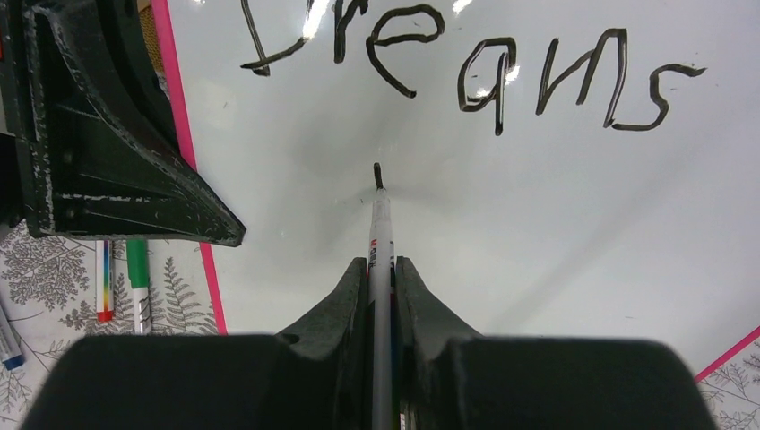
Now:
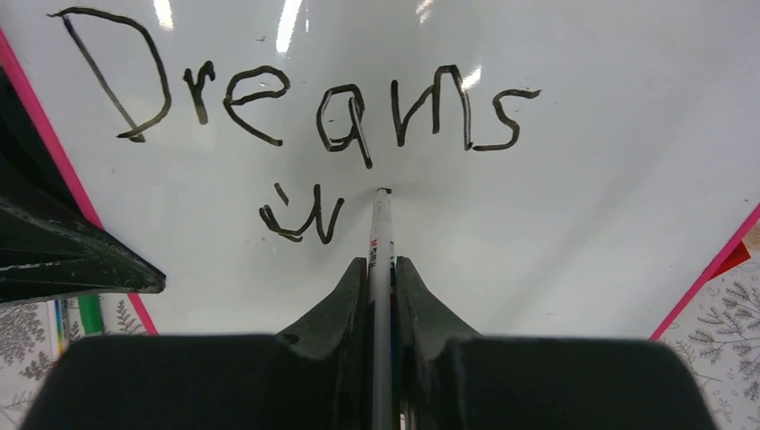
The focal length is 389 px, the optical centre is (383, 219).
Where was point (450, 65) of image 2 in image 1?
[620, 29]
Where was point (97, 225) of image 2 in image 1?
[190, 164]
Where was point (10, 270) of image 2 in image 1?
[100, 201]
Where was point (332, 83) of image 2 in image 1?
[490, 34]
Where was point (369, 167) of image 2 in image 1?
[498, 134]
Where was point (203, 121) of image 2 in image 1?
[339, 59]
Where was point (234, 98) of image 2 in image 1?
[380, 37]
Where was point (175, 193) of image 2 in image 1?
[283, 139]
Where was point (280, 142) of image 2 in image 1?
[414, 94]
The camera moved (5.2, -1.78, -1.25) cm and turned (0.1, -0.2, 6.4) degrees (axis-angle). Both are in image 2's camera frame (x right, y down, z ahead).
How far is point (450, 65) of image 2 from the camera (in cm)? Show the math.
Match in image 1: (620, 29)
Lens distortion: small
With the camera's turn undone = (620, 29) rotated by (-0.1, 0.2, -6.4) degrees = (599, 4)
Shift in x = 599 - 450 = 149 px
Pixels from centre = 599 - 383 = 216 px
Depth = (focal length · move right - pixels from centre · move ahead) / shift = (389 · 5.2 - 216 · (-1.25)) / 149 = (2022.8 - (-270)) / 149 = 2292.8 / 149 = 15.4 cm
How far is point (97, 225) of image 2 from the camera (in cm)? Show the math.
Match in image 1: (190, 164)
Lens distortion: small
With the camera's turn undone = (190, 164) rotated by (-0.1, 0.2, -6.4) degrees = (187, 187)
Shift in x = 187 - 97 = 90 px
Pixels from centre = 187 - 383 = -196 px
Depth = (focal length · move right - pixels from centre · move ahead) / shift = (389 · 5.2 - (-196) · (-1.25)) / 90 = (2022.8 - 245) / 90 = 1777.8 / 90 = 19.8 cm
